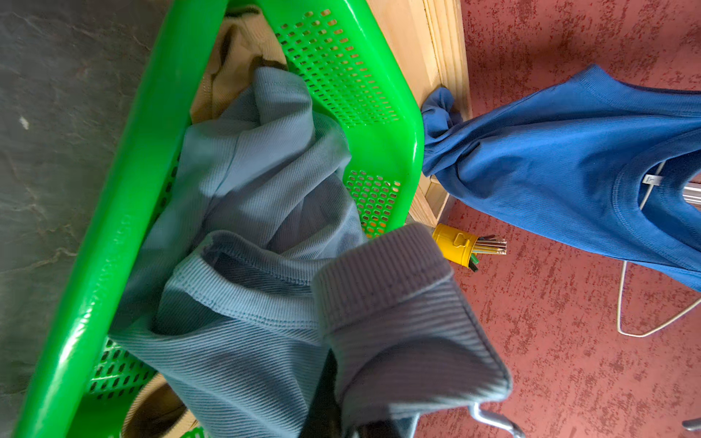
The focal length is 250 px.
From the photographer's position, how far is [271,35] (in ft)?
0.561

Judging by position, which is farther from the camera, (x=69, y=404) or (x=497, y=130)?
(x=497, y=130)

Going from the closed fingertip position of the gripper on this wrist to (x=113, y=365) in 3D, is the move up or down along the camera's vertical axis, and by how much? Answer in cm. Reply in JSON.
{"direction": "down", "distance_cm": 5.9}

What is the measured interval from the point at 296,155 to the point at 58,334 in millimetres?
144

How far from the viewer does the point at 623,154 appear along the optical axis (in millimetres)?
341

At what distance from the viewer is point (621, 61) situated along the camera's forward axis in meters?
0.383

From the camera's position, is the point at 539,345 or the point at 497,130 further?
the point at 539,345

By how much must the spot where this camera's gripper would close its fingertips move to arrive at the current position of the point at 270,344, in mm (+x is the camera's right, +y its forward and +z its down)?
(-39, 29, 10)

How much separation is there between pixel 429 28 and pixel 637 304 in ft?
2.544

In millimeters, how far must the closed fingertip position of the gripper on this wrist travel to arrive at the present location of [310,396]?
55

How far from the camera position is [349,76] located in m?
0.215

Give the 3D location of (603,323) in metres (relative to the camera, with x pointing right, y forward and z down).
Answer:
(0.644, 0.619, 0.250)

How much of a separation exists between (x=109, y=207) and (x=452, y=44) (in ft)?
1.623

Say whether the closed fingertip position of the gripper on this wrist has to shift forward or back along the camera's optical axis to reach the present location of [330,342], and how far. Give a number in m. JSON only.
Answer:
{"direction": "back", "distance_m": 0.027}

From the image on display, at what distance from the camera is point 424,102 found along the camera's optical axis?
18.02 inches

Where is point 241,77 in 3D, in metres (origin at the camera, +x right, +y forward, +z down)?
(-0.078, 0.179, -0.095)

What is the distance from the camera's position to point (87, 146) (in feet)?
0.501

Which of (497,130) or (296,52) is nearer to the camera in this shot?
(296,52)

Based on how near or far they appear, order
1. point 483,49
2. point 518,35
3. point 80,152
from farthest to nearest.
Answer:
point 483,49 > point 518,35 > point 80,152

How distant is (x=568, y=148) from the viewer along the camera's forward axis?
37.8cm

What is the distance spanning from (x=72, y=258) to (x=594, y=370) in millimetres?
967

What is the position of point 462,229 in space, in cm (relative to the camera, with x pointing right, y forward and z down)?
(39.4, 84.7, 4.0)

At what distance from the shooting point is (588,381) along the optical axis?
61.0 cm

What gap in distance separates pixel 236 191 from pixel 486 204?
0.416 m

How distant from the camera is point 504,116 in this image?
1.338ft

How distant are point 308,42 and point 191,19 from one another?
10.8 cm

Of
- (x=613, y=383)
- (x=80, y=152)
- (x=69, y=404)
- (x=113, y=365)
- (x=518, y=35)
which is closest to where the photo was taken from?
(x=69, y=404)
